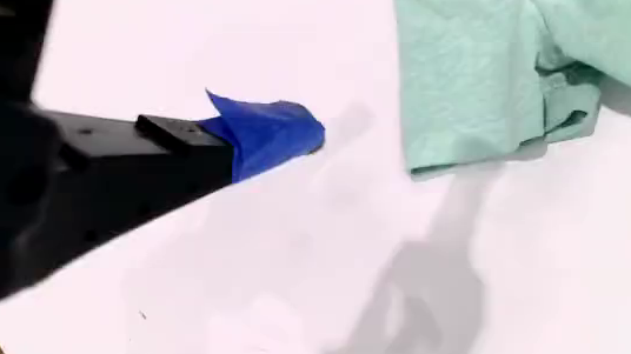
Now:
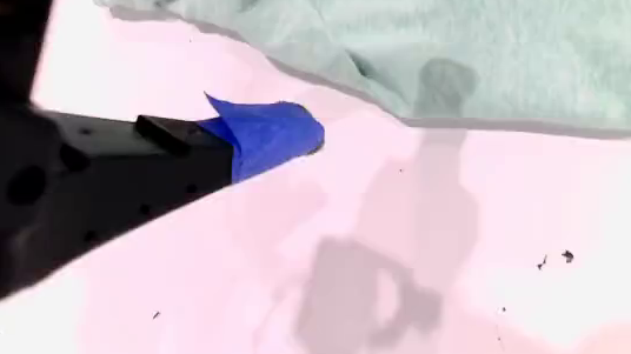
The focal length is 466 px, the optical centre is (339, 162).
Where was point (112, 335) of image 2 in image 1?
[196, 352]
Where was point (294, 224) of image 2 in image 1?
[562, 309]
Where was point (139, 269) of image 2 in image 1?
[258, 287]
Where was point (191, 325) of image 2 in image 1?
out of view
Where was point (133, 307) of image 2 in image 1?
[238, 329]
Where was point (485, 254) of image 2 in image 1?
out of view
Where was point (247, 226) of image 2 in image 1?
[469, 287]
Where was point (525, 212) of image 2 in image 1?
out of view
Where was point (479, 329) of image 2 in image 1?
out of view
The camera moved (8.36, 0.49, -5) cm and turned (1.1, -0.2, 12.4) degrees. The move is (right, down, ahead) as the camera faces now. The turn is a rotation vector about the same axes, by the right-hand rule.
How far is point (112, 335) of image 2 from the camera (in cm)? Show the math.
Match in image 1: (196, 352)
Lens distortion: small
Without the rotation = (196, 352) rotated by (-1.1, 0.2, -12.4) degrees = (242, 389)
Disparity in x = 242 - 112 = 130 px
Pixels from centre = 242 - 339 = -97 px
Depth = (focal length * move right - pixels from centre * move ahead) / disparity = (466 * 8.36 - (-97) * (-5)) / 130 = (3895.76 - 485) / 130 = 3410.76 / 130 = 26.2 cm
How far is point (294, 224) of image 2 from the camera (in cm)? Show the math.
Match in image 1: (562, 309)
Lens distortion: small
Without the rotation = (562, 309) rotated by (-1.1, 0.2, -12.4) degrees = (593, 267)
Disparity in x = 593 - 294 = 299 px
Pixels from centre = 593 - 339 = 254 px
Depth = (focal length * move right - pixels from centre * move ahead) / disparity = (466 * 8.36 - 254 * (-5)) / 299 = (3895.76 - (-1270)) / 299 = 5165.76 / 299 = 17.3 cm
